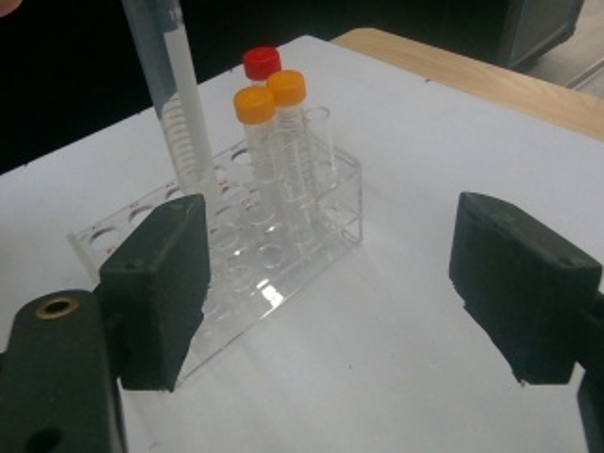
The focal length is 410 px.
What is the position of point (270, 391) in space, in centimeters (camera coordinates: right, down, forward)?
(-1.7, 9.1, 22.6)

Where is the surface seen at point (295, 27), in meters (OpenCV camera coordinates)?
(-0.015, -0.460, 0.944)

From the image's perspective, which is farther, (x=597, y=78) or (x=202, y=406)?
(x=597, y=78)

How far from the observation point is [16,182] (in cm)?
38.4

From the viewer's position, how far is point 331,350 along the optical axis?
0.785ft

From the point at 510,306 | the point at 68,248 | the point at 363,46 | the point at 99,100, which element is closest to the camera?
the point at 510,306

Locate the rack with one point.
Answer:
(214, 263)

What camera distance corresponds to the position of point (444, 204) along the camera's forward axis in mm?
308

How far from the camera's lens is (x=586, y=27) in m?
1.92

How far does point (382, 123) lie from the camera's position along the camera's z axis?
38.8 cm

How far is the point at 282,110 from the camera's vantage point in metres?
0.22

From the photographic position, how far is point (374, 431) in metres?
0.21

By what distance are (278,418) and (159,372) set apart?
16.1cm

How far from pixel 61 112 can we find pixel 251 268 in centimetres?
52.7

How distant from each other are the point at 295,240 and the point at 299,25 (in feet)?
2.81

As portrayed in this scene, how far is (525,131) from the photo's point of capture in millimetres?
357

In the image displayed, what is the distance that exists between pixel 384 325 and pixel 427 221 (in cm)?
9.2

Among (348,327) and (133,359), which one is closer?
(133,359)

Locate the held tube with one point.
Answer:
[176, 114]
